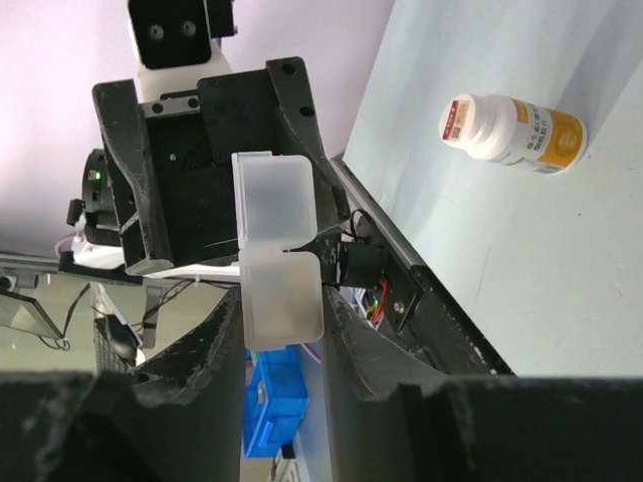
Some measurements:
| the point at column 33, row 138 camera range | 69 cm |
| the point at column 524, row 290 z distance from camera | 39 cm |
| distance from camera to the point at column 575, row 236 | 35 cm |
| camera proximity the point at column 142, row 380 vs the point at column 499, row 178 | the point at column 142, row 380 |
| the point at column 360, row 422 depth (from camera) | 6 cm |
